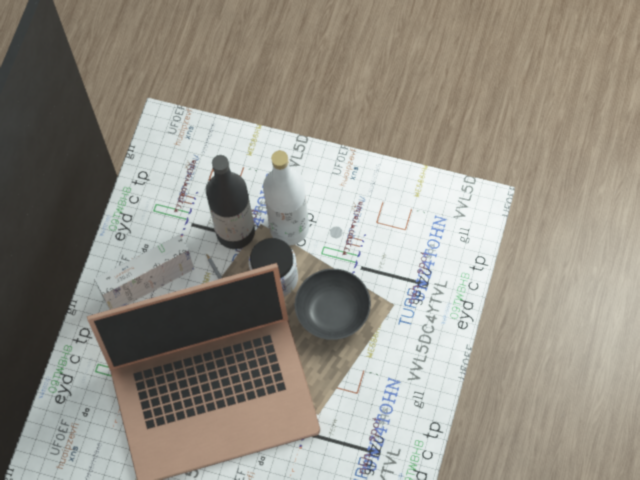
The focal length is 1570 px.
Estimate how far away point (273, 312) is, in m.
2.877
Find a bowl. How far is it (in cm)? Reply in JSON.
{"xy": [332, 303], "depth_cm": 293.7}
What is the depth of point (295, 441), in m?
2.839
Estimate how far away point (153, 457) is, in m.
2.825
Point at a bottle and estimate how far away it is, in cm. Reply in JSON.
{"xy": [229, 206], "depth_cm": 281.8}
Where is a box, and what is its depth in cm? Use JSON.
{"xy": [145, 273], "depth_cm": 288.1}
